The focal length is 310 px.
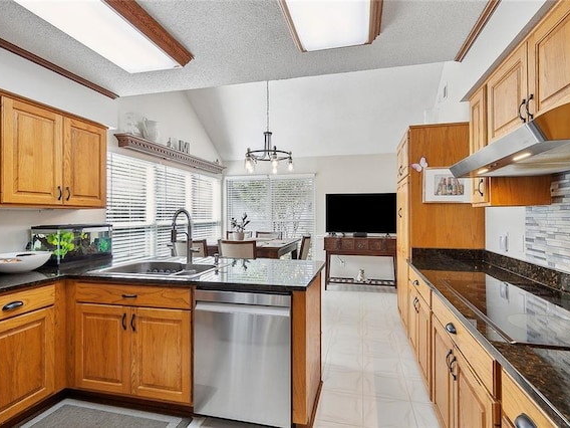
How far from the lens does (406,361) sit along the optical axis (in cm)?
276

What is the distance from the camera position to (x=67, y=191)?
104 inches

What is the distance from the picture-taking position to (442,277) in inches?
81.9

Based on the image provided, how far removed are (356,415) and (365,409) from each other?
3.9 inches

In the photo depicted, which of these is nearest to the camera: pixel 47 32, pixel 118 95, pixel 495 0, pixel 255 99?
pixel 495 0

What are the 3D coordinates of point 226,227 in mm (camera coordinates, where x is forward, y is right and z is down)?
(6742, -1245, 287)

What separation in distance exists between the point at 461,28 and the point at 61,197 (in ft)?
10.5

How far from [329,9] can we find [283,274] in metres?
1.58

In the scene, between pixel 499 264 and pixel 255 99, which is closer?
pixel 499 264

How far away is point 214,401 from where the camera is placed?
191 centimetres

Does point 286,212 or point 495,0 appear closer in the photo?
point 495,0

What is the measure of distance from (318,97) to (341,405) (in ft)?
14.7

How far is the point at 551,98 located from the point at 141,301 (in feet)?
7.91

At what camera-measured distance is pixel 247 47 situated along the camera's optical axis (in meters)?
2.35

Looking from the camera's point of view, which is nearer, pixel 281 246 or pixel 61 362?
pixel 61 362

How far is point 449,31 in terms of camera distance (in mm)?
2100

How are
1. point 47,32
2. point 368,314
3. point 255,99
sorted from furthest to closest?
point 255,99
point 368,314
point 47,32

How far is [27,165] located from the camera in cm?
232

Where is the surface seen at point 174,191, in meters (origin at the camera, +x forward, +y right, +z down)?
(5.02, -1.75, -0.36)

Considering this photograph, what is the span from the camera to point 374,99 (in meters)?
5.13

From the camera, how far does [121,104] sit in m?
3.86

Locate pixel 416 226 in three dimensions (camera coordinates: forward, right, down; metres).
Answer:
(2.91, 1.23, 0.12)

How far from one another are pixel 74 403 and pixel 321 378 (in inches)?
69.1
